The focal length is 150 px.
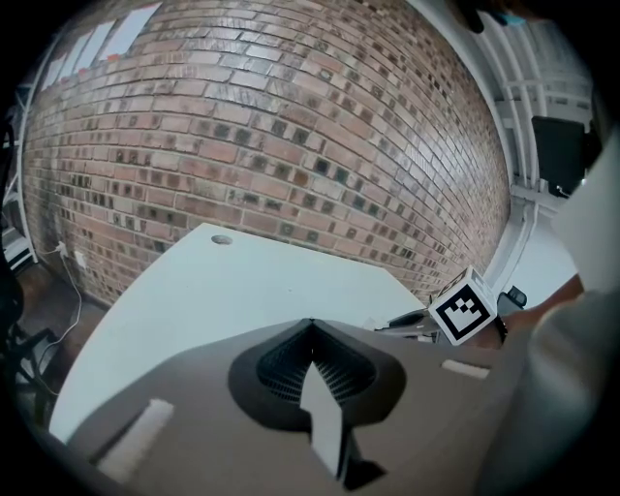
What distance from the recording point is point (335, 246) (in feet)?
1.916

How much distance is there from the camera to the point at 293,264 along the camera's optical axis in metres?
0.395

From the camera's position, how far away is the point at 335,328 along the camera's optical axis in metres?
0.090

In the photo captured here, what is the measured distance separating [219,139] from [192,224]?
283mm

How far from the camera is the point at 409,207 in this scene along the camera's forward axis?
58.9 centimetres

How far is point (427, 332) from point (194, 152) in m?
0.672

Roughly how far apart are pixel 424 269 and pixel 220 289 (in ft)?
3.717

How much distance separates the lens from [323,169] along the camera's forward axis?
1.455 feet

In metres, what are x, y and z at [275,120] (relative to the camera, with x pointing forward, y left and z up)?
(0.346, 0.097, 0.377)

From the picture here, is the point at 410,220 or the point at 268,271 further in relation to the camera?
the point at 410,220

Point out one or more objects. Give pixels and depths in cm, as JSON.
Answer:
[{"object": "brick wall", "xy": [290, 126], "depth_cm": 36.3}]

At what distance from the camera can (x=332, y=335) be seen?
0.265ft

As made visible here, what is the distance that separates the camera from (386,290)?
1.521 feet

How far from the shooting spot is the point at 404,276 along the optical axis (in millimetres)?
800

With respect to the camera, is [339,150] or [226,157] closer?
[226,157]

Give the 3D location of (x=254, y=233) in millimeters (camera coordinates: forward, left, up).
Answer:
(484, 186, 47)

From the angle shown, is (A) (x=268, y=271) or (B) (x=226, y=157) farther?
(B) (x=226, y=157)

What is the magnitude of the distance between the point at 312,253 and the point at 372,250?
306 mm
